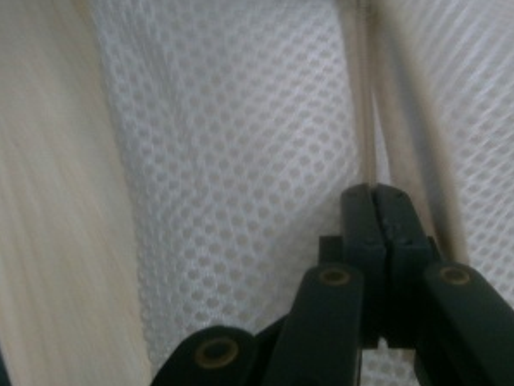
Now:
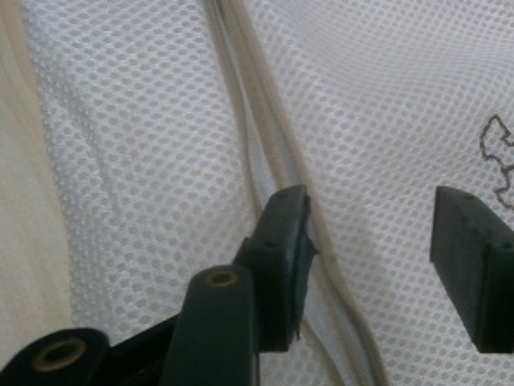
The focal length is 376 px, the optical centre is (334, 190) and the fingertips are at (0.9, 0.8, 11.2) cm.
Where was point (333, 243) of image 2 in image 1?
[468, 244]
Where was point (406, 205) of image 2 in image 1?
out of view
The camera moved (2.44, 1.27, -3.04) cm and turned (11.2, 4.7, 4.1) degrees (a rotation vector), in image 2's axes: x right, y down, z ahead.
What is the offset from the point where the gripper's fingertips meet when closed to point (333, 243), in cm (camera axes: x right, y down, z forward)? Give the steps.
Same point in image 1: (468, 244)
Lens distortion: small
With the camera's turn undone = (468, 244) rotated by (-11.2, -4.7, -4.1) degrees = (446, 311)
Disparity in x = 446 - 333 = 113 px
Pixels from centre = 446 - 334 = 112 px
Depth = (focal length * move right - pixels from centre * move ahead) / disparity = (376 * 2.44 - 112 * (-3.04)) / 113 = (917.44 - (-340.48)) / 113 = 1257.92 / 113 = 11.1 cm
Right of the camera = (x - centre x) * depth / focal length = (333 - 334) * 11.1 / 376 = 0.0 cm
Down from the camera = (y - centre y) * depth / focal length = (243 - 190) * 11.1 / 376 = 1.6 cm
Offset = (right, down, depth) - fingertips = (0.0, 1.6, 11.1) - (0.9, 0.8, 11.2) = (-0.9, 0.8, -0.1) cm
Is that point where the fingertips would close? yes
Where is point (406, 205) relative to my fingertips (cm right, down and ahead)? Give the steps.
Same point in image 1: out of view, so can't triangulate
Depth by eye ≈ 13.8 cm
Right of the camera = (x - centre x) * depth / focal length = (406 - 334) * 13.8 / 376 = 2.6 cm
Down from the camera = (y - centre y) * depth / focal length = (205 - 190) * 13.8 / 376 = 0.6 cm
Offset = (right, down, depth) - fingertips = (2.6, 0.6, 13.8) - (0.9, 0.8, 11.2) = (1.7, -0.2, 2.6) cm
Is that point where the fingertips would close? no
